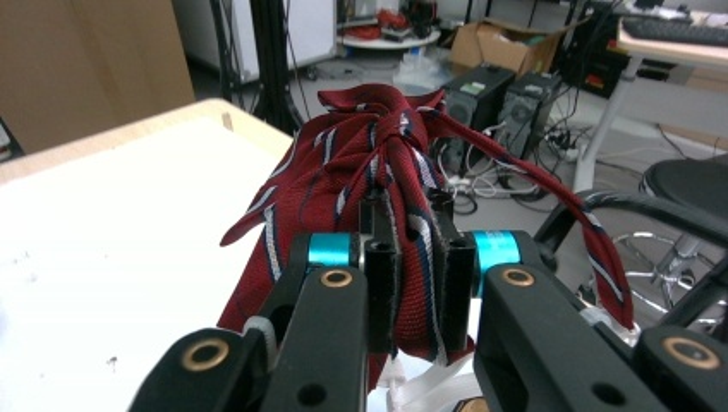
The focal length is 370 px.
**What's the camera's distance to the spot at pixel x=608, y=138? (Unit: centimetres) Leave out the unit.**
189.1

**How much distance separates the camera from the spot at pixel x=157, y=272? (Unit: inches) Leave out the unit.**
13.1

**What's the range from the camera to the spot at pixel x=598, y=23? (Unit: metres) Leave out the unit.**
2.132

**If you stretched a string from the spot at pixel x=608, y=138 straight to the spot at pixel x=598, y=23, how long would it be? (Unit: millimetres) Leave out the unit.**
754

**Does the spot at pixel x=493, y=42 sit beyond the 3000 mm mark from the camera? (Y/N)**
N

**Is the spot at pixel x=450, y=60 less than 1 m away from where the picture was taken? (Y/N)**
N

